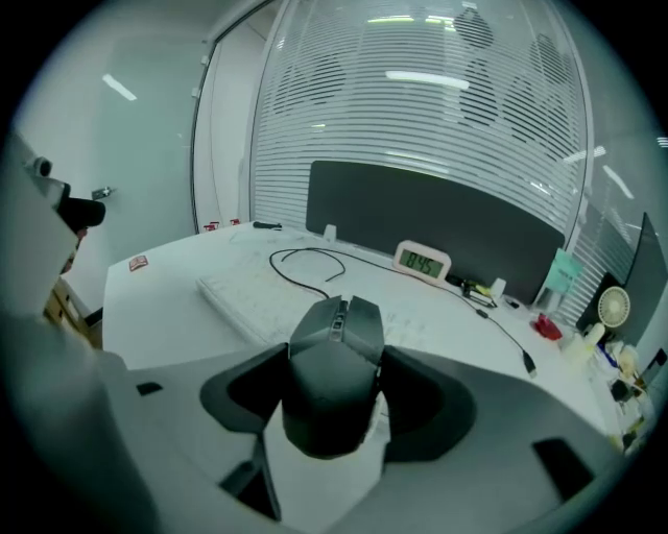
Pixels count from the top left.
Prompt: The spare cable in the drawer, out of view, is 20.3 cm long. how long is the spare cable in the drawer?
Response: The spare cable in the drawer is 20.3 cm long.

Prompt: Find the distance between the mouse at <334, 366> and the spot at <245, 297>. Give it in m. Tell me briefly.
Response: Around 0.192 m, point to point.

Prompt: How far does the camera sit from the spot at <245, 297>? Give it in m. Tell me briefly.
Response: Maybe 0.221 m.

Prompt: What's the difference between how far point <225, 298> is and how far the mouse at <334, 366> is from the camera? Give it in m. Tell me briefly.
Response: It's 0.120 m farther away.

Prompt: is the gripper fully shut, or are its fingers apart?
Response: The fingers are apart, closed only as far as the object gripped between them.

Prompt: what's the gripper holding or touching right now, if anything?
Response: It's holding a black computer mouse between its fingers.

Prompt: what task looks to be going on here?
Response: moving a computer mouse at a desk

